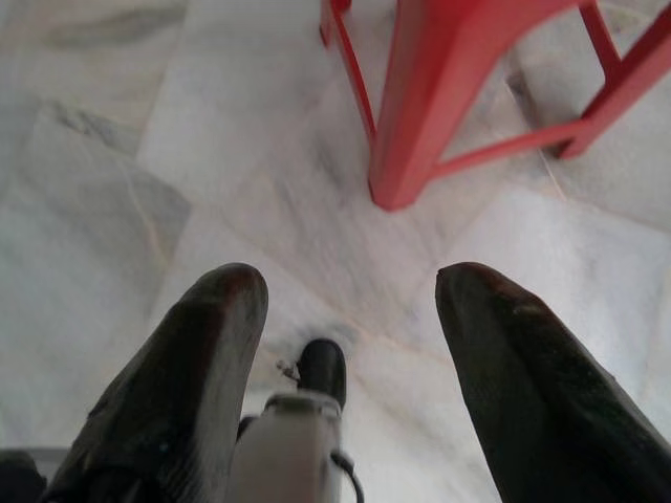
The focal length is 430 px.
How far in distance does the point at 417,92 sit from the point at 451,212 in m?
0.356

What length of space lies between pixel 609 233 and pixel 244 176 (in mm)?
583

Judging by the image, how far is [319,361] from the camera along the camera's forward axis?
0.622 metres

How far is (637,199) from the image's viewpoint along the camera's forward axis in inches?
25.41

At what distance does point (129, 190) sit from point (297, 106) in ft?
1.044

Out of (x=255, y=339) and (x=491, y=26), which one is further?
(x=491, y=26)

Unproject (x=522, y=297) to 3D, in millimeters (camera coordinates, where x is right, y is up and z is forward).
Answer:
(34, -9, 75)

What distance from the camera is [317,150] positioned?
688 millimetres

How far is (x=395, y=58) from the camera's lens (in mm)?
340

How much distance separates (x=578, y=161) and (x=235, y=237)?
559 mm

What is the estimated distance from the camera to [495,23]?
240 mm

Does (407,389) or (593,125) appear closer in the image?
(593,125)

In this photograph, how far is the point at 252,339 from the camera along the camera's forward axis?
97mm

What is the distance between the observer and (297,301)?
26.33 inches

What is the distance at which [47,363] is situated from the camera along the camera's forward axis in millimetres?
702

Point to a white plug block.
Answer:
(288, 439)

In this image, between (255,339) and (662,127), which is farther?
(662,127)

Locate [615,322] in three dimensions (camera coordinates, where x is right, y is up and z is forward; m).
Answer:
(0.429, -0.114, 0.634)
